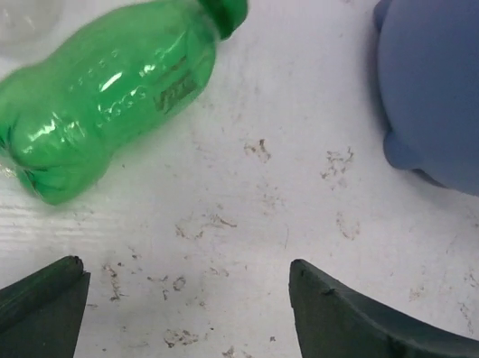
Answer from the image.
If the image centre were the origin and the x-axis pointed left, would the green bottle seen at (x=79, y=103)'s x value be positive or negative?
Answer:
positive
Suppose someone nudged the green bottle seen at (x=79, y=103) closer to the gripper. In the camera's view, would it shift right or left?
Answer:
right
